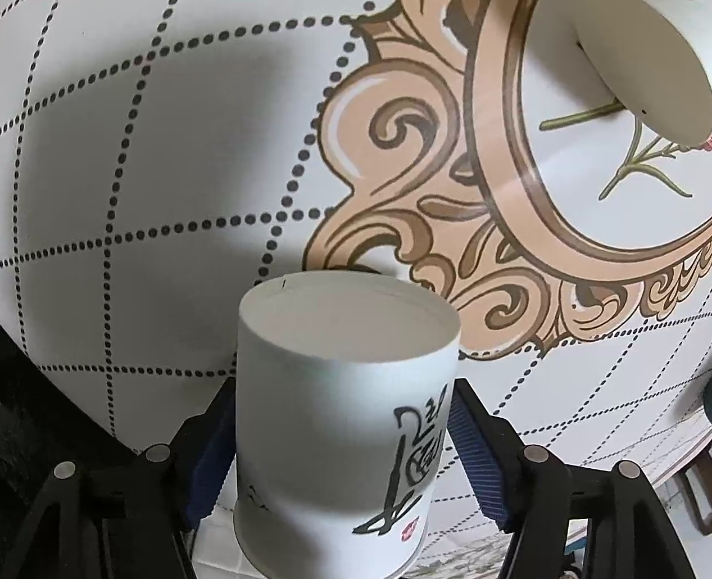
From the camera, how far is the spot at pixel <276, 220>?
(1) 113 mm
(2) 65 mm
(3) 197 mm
1
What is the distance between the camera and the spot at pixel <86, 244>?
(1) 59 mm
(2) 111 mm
2
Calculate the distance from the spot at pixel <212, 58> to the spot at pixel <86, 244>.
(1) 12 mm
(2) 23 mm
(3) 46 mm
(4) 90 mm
4
